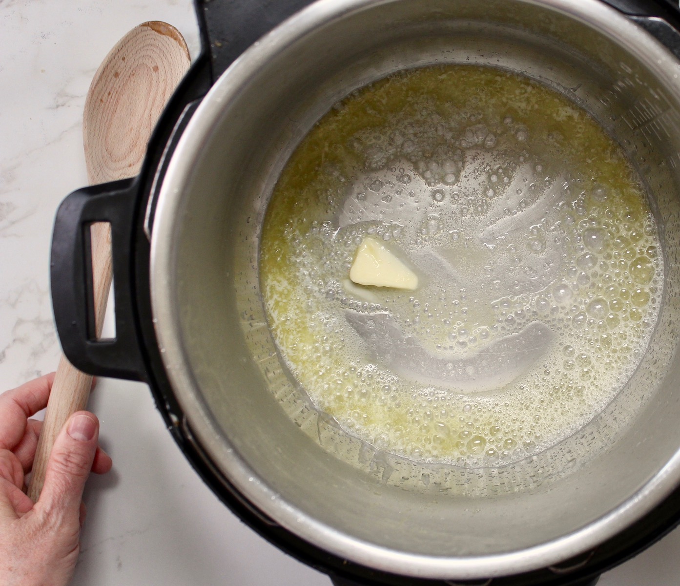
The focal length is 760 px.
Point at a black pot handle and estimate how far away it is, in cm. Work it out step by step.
Position in the image: (81, 281)
Edges: (92, 186), (99, 375)
Size in pixels = √((99 − 92)² + (375 − 186)²) = 189 px
True size ≈ 8.7 cm
Depth = focal length × true size / size in pixels = 760 × 8.7 / 189 = 35.0 cm
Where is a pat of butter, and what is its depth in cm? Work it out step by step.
Position in the image: (381, 267)
Edges: (355, 256), (417, 284)
Size in pixels = √((417 − 355)² + (284 − 256)²) = 68 px
True size ≈ 4.0 cm
Depth = focal length × true size / size in pixels = 760 × 4.0 / 68 = 44.7 cm
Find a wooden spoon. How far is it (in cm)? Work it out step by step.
Position in the image: (112, 160)
Edges: (34, 501), (153, 21)
Size in pixels = √((153 − 34)² + (501 − 21)²) = 495 px
True size ≈ 28.3 cm
Depth = focal length × true size / size in pixels = 760 × 28.3 / 495 = 43.5 cm
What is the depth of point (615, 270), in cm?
42.3
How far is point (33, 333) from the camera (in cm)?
45.9
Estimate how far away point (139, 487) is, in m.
0.44
